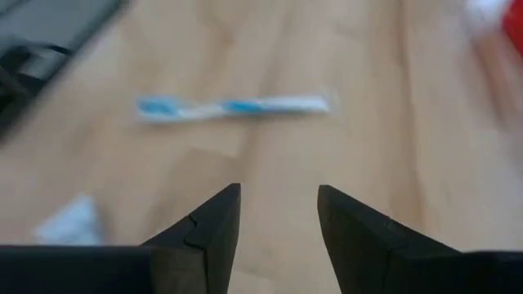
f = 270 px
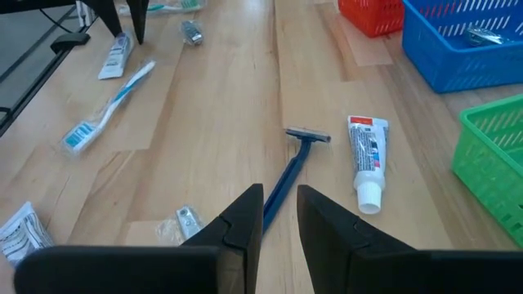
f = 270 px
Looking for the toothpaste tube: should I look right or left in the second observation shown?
Right.

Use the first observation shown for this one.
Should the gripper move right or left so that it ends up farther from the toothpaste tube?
Right.

